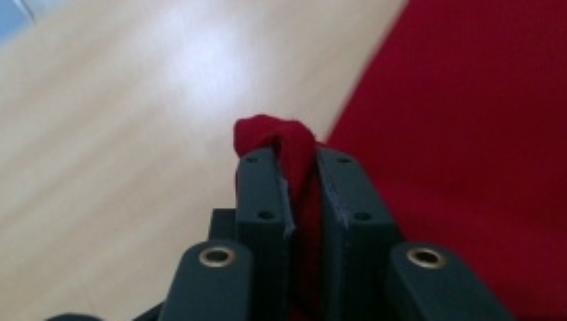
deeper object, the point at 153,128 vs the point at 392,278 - the point at 153,128
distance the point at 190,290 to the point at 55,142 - 0.178 m
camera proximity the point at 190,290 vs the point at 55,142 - the point at 190,290
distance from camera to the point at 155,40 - 0.234 m
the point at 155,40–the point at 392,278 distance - 0.201 m
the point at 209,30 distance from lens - 0.227 m
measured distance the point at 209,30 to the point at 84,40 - 0.080 m
